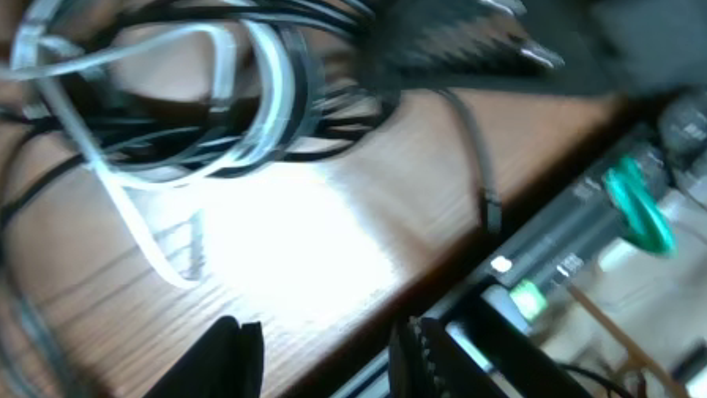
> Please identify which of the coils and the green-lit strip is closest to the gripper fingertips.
coils
